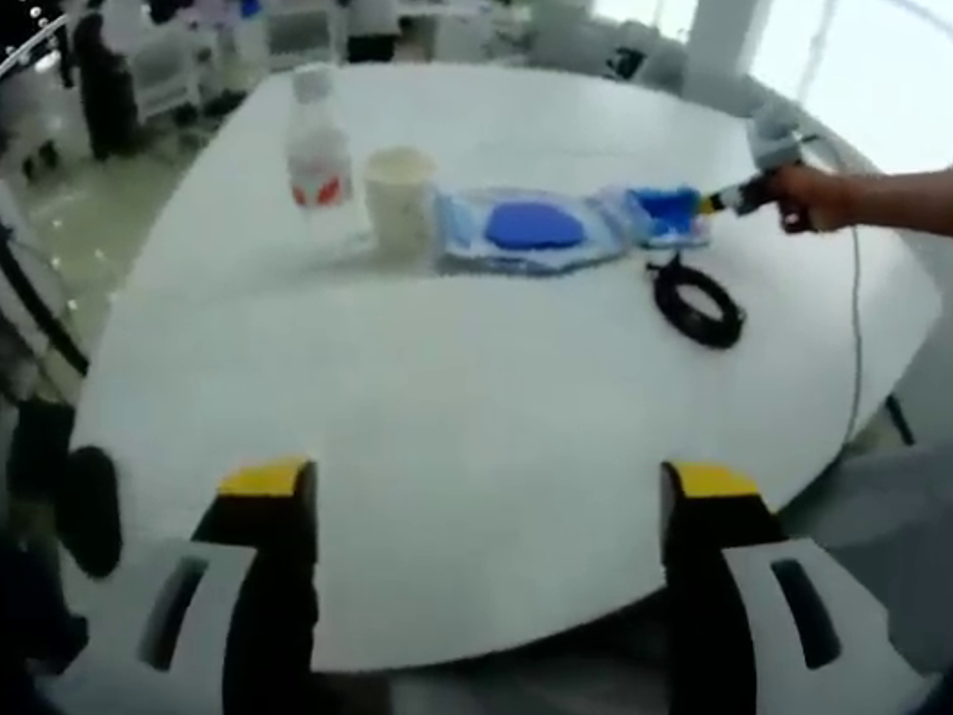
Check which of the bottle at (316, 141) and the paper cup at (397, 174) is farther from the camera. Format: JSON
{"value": "paper cup"}

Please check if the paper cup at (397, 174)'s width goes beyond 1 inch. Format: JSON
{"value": true}

